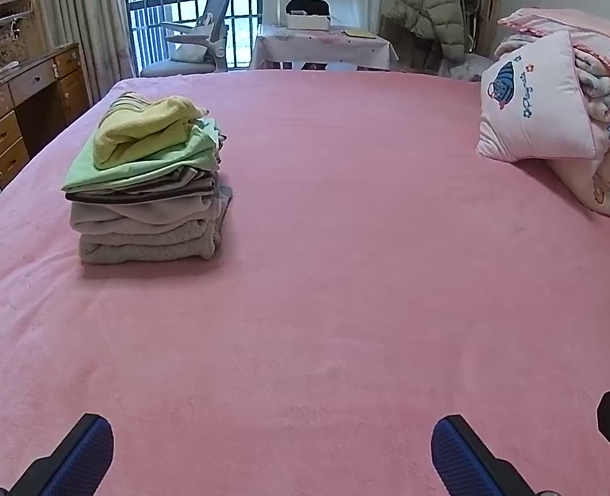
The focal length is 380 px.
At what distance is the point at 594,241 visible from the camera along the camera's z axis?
0.74 m

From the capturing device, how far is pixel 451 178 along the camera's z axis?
85.6 cm

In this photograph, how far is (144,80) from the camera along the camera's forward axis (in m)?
1.46

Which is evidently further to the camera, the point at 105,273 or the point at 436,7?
the point at 436,7

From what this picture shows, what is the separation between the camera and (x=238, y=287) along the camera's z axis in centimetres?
53.7

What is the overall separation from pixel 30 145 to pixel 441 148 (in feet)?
7.31

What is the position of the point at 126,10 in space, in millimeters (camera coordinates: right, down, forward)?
(-1089, -1615, 1951)

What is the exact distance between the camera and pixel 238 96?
3.987ft

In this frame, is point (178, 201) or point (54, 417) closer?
point (54, 417)

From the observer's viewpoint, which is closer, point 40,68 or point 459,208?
point 459,208

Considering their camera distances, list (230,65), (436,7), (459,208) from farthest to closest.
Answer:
(230,65) > (436,7) > (459,208)

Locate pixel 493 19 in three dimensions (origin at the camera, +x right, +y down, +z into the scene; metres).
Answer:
(1.254, -1.547, 1.960)

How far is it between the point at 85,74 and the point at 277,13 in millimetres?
1301

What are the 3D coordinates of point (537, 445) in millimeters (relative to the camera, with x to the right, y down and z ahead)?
(295, 224, 359)

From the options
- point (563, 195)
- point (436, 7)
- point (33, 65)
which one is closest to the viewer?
point (563, 195)

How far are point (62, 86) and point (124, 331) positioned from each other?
2142 millimetres

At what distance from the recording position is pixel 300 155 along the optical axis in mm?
874

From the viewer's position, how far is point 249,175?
0.79 meters

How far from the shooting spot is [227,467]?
33.2 centimetres

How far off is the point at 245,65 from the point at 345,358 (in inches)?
95.37

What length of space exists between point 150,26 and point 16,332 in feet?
8.33

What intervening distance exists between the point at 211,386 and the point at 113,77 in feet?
8.17

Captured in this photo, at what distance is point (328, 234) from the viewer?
645 mm
